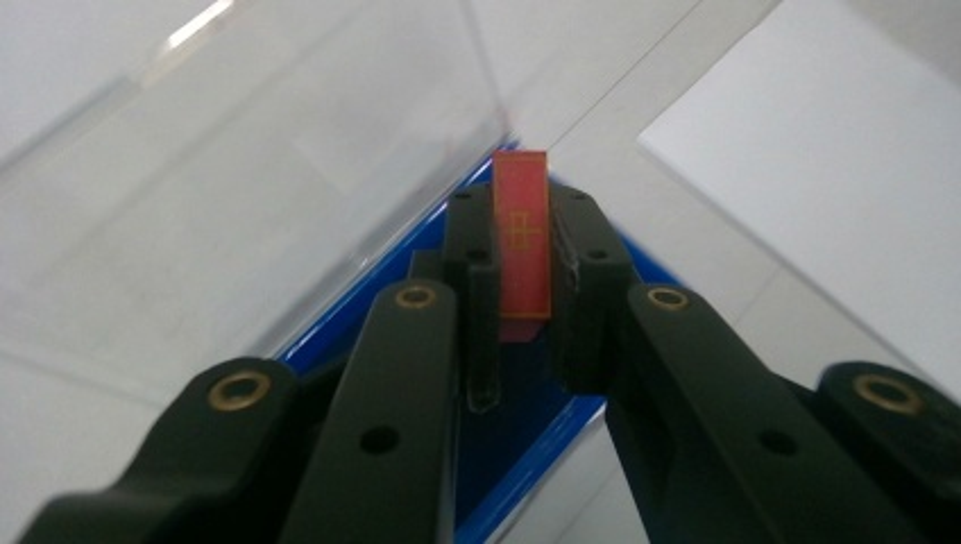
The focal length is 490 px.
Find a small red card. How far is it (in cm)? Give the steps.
Location: (522, 243)
Edges: (521, 150), (521, 341)
Apparent span = 341 - 150 = 191 px
Real span: about 4.2 cm
Depth = focal length * real span / apparent span = 490 * 4.2 / 191 = 10.8 cm
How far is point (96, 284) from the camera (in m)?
0.176
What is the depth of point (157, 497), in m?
0.045
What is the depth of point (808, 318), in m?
0.169
